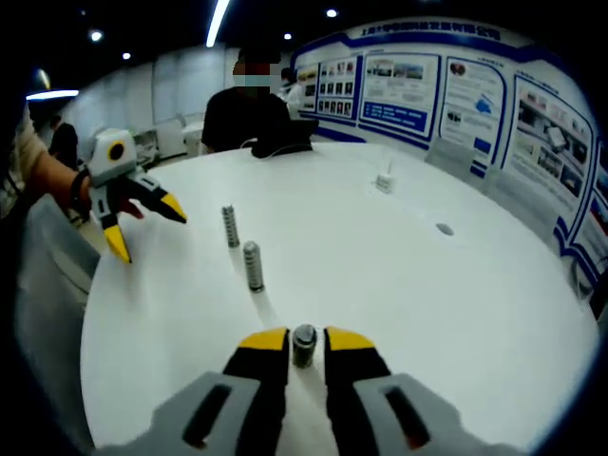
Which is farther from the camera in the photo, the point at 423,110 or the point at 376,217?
the point at 423,110

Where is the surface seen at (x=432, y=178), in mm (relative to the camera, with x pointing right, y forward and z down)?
(455, 604, -208)

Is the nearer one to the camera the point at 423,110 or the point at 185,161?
the point at 185,161

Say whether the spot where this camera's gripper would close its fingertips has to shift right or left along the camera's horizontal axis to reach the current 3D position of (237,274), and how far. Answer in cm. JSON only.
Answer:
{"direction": "left", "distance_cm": 8.1}

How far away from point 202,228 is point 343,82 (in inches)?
128.03

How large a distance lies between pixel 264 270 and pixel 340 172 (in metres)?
0.384

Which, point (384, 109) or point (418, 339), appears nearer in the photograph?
point (418, 339)

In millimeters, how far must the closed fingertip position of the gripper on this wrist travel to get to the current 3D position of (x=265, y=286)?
89

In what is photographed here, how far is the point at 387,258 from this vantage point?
24.7 cm

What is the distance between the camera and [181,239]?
0.248 m

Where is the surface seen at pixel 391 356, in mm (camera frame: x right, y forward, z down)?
(74, 142, 107)

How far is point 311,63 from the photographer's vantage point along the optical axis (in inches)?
111.90

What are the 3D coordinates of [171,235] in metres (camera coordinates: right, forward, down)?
(-0.208, 0.255, 0.000)

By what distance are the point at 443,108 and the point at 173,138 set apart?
4762 millimetres

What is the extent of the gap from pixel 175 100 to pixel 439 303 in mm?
4925

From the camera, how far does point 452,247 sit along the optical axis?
0.907ft

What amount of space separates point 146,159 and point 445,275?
2941 mm

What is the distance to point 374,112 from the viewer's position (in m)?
2.178

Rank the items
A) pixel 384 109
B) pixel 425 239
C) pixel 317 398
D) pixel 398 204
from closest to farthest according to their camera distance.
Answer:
pixel 317 398 < pixel 425 239 < pixel 398 204 < pixel 384 109

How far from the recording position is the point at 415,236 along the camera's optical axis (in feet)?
0.963

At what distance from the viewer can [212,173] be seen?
1.537 ft

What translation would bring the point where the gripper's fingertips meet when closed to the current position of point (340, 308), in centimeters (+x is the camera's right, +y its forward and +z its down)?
(2.8, 5.9, 1.0)

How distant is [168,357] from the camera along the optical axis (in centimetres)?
11.9

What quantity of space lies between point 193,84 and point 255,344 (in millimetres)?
4893

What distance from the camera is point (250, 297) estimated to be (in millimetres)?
187

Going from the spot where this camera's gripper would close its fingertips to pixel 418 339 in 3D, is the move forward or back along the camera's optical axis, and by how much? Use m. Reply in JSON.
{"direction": "forward", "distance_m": 0.028}

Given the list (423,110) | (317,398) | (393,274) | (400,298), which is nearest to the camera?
(317,398)
